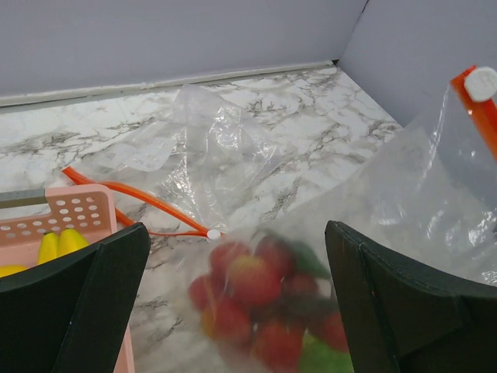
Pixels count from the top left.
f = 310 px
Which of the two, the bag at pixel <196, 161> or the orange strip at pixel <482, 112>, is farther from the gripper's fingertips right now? The bag.
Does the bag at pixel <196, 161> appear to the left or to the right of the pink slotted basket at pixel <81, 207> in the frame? Right.
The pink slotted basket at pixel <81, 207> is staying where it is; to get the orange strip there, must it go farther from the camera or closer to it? Farther.
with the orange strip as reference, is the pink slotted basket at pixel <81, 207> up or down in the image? Down.
